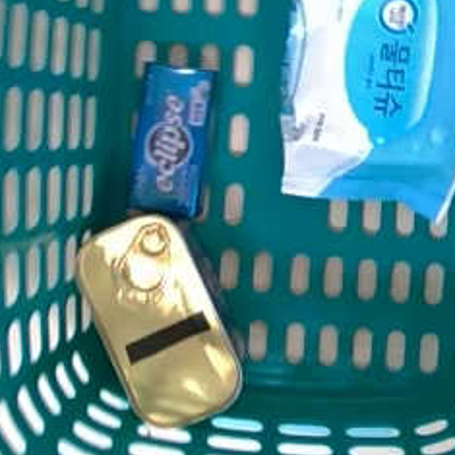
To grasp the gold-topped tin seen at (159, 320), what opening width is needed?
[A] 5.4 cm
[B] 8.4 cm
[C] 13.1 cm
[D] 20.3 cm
A
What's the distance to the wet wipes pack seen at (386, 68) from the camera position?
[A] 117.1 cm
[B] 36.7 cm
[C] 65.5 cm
B
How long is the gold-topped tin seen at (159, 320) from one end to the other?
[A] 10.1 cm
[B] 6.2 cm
A
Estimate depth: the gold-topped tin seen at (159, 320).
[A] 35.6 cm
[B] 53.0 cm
A
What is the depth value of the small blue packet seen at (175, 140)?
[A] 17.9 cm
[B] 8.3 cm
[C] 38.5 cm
C
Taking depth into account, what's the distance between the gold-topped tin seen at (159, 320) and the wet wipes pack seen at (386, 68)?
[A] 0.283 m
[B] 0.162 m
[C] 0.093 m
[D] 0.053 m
B
